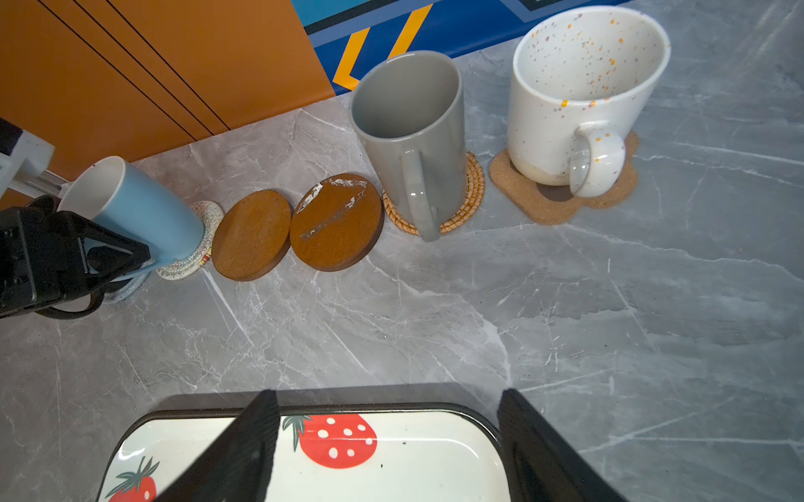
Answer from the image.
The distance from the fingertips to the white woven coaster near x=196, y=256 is 0.355 m.
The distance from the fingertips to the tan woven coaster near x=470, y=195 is 0.221 m.
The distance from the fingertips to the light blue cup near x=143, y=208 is 0.330 m.
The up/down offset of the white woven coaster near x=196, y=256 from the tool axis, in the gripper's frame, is 0.085 m down.
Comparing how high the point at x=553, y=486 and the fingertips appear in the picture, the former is lower.
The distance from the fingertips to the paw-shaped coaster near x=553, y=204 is 0.228 m.
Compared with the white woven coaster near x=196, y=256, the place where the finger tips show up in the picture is lower.
